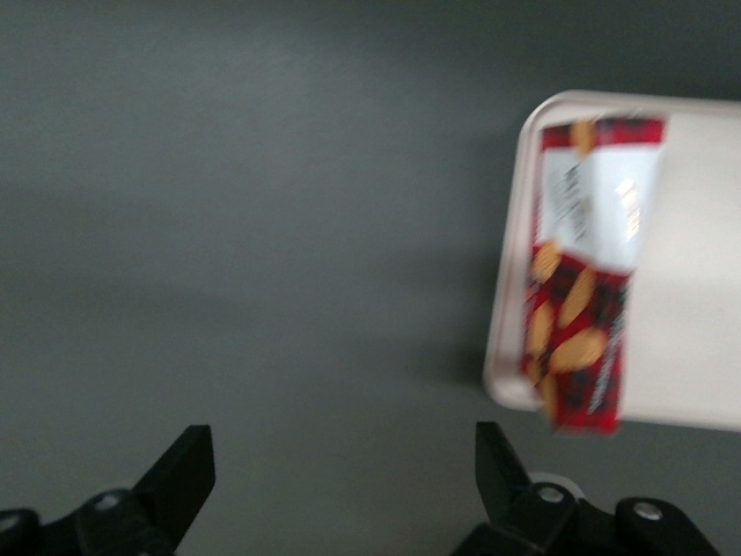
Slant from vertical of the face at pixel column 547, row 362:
7°
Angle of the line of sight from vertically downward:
14°
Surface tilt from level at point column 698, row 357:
0°
